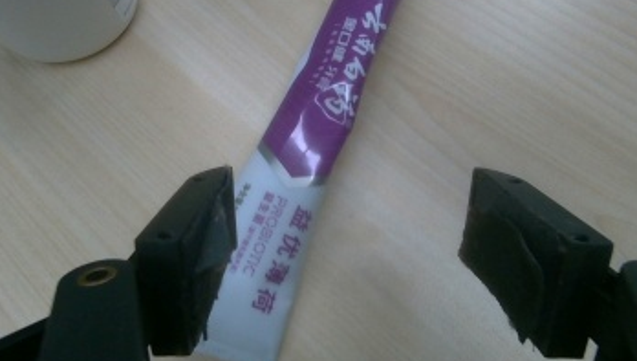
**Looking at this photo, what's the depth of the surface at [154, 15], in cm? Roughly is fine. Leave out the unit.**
20

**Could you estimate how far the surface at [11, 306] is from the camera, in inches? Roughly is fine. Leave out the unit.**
6

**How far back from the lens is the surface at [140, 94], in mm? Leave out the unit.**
185

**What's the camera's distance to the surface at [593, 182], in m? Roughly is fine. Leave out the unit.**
0.17

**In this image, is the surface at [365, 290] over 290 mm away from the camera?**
No.

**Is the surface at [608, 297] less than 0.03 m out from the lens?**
No.

